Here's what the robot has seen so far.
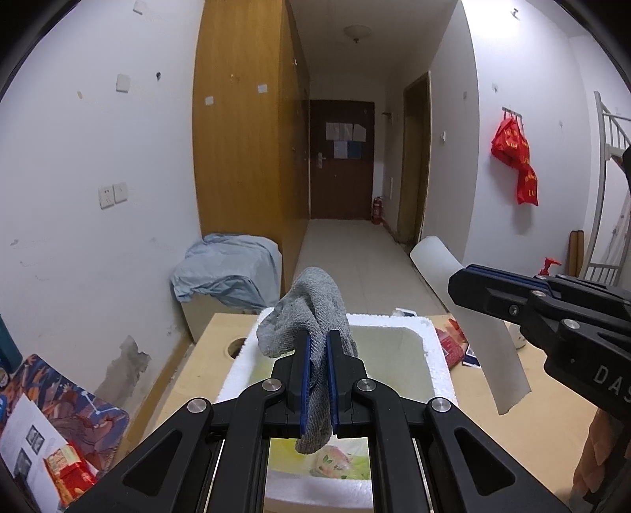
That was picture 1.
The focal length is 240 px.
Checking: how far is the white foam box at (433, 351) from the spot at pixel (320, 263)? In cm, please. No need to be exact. 232
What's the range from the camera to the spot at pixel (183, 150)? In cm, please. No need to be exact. 119
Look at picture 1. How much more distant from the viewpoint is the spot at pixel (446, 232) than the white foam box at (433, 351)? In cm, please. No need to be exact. 153
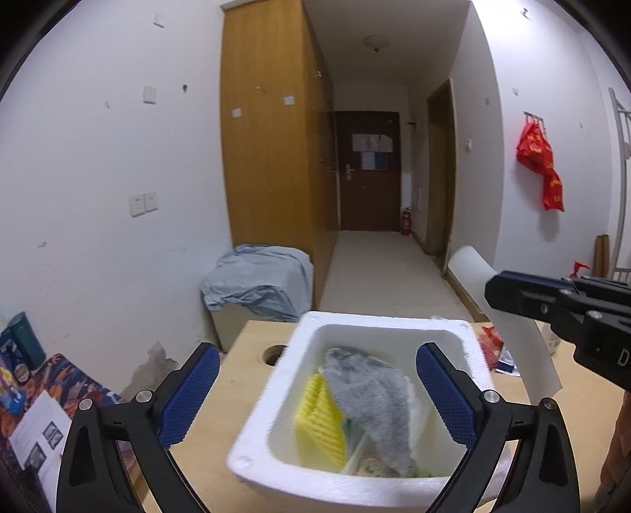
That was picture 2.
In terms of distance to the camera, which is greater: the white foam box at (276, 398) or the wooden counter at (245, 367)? wooden counter
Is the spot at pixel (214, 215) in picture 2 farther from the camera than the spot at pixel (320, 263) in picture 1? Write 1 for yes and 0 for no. 0
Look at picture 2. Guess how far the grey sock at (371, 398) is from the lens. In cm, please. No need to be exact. 20
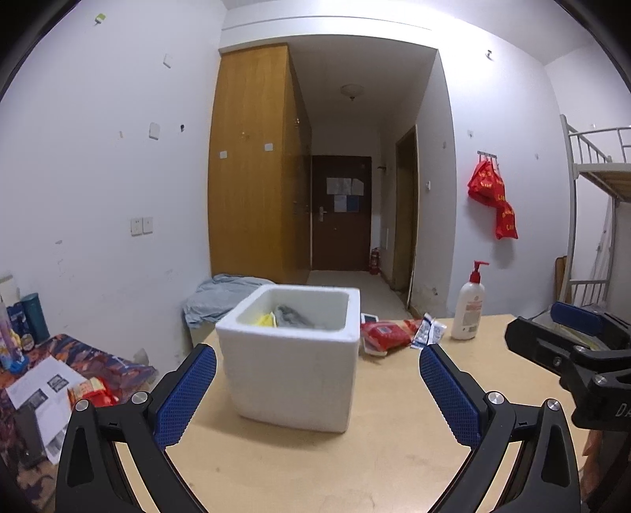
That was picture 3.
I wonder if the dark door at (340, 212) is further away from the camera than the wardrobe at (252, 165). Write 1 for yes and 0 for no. 1
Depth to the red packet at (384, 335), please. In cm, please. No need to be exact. 46
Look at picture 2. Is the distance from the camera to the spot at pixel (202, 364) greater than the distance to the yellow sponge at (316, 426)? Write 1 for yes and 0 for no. 0
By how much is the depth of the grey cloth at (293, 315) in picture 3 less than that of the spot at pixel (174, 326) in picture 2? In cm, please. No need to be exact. 64
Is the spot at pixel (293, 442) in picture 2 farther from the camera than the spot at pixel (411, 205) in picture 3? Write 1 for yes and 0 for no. 0
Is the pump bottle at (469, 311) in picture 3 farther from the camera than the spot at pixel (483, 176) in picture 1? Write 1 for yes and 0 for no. 0
